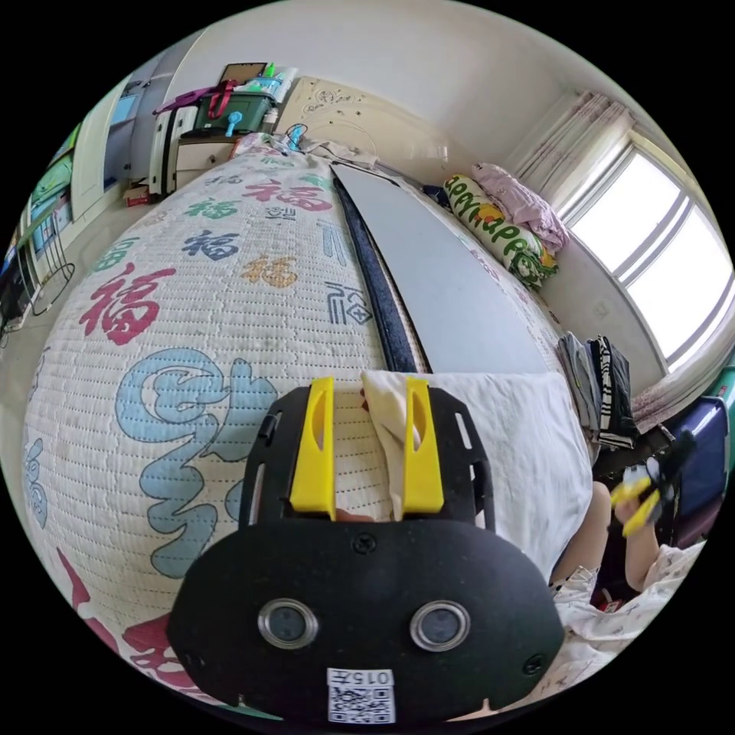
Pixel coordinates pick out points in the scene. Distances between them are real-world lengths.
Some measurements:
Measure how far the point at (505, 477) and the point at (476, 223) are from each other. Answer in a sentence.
From the point at (505, 477) to the point at (476, 223) it is 81.7 inches.
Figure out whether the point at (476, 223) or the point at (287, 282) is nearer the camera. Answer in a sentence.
Of the point at (287, 282) and the point at (476, 223), nearest the camera position is the point at (287, 282).
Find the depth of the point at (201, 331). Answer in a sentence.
From where the picture was taken, the point at (201, 331) is about 8.4 inches away.
